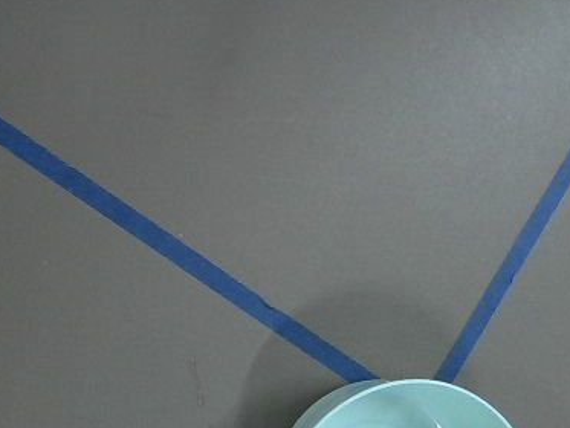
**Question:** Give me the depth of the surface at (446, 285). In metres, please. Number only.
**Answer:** 0.354

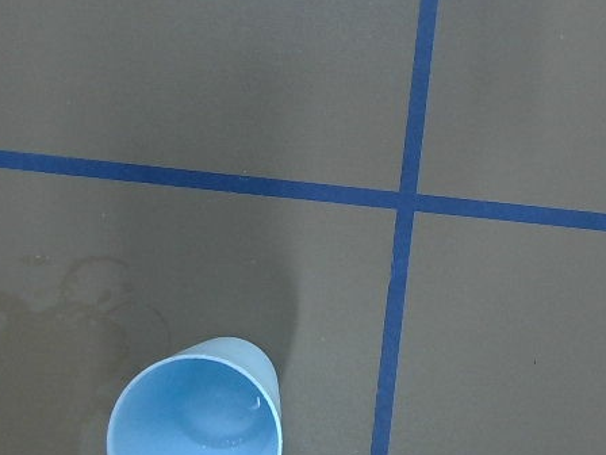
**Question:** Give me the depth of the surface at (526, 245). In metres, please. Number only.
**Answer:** 0.349

